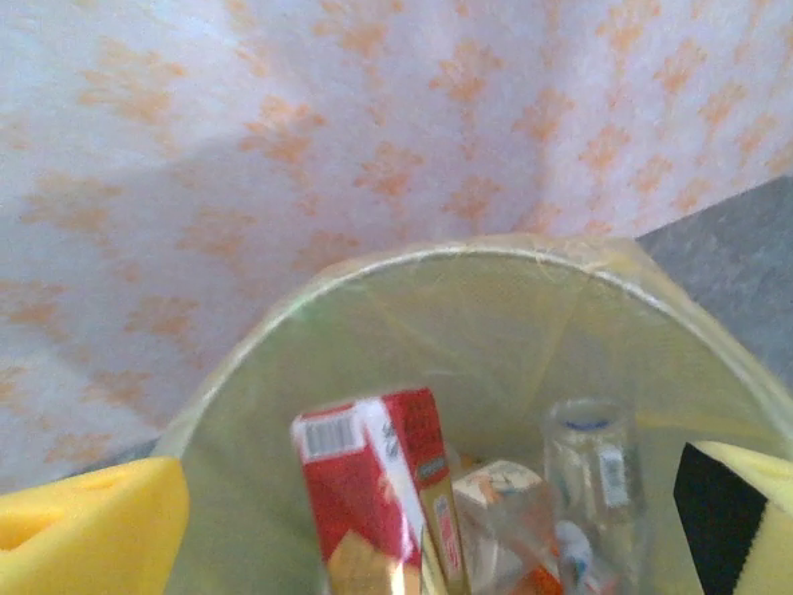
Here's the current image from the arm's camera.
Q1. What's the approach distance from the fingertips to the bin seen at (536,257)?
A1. Close to 0.181 m.

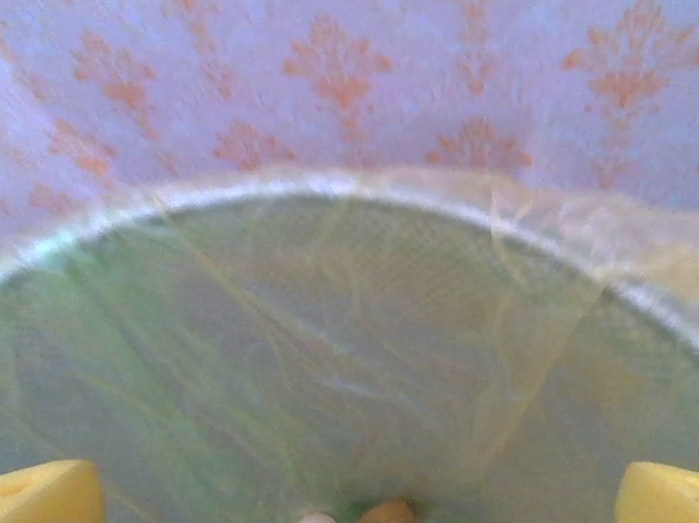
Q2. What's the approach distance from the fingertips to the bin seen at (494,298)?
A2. Close to 0.060 m.

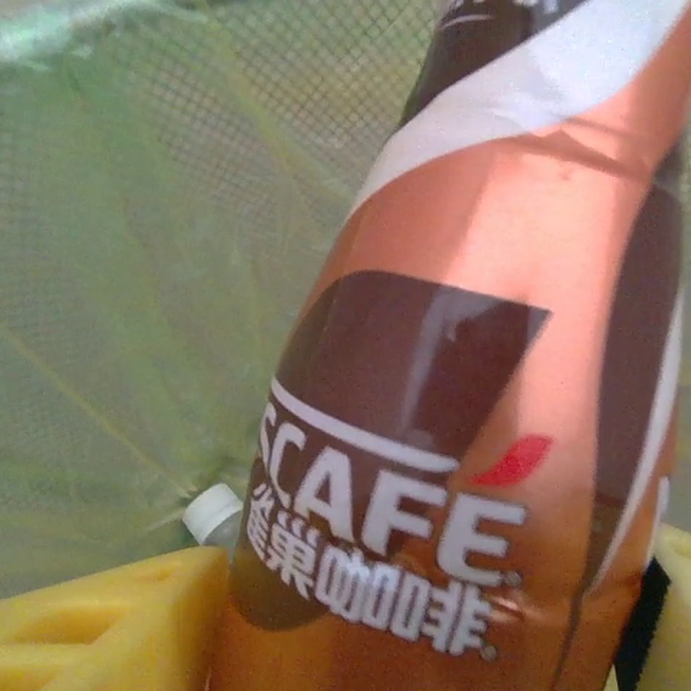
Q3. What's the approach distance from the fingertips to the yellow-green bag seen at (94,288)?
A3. Close to 0.080 m.

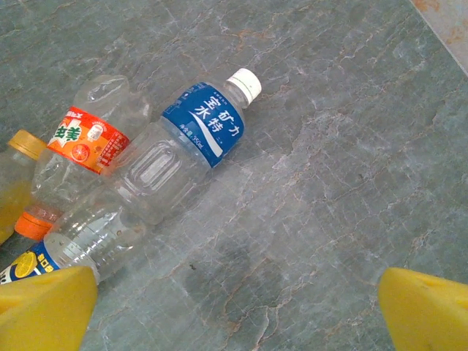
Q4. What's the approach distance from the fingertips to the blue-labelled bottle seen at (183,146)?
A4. Close to 0.149 m.

